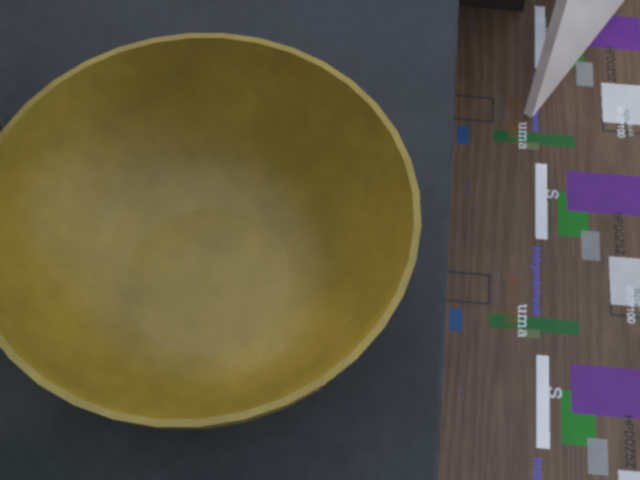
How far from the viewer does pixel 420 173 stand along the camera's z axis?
51.0 cm

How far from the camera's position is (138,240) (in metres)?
0.49

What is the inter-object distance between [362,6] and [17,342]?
0.27 metres

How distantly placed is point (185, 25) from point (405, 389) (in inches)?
9.33

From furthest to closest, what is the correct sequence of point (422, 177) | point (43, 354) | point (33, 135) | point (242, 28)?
point (242, 28), point (422, 177), point (33, 135), point (43, 354)

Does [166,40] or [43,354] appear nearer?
[43,354]

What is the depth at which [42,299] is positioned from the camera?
0.45m

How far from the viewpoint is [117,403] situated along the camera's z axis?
1.353ft

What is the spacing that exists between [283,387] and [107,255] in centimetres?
11.4

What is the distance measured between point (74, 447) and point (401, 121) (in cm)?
22.7

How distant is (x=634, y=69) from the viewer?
5.150 feet

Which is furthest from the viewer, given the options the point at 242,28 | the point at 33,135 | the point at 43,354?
the point at 242,28

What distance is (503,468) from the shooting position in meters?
1.27

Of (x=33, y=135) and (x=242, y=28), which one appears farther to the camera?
(x=242, y=28)

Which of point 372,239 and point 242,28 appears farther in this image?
point 242,28

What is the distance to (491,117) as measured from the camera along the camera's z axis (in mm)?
1526

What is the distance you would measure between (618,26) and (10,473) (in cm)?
138.9

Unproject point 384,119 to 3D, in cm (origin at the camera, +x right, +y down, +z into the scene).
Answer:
(2.8, -5.2, 44.4)

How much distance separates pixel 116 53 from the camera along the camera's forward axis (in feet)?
1.52

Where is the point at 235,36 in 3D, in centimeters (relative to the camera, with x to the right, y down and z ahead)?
(-3.8, -9.3, 46.7)

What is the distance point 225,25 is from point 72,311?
0.620 ft

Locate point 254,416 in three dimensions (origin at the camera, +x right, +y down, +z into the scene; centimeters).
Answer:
(-2.4, 6.6, 38.1)

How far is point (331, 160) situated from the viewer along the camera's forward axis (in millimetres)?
477
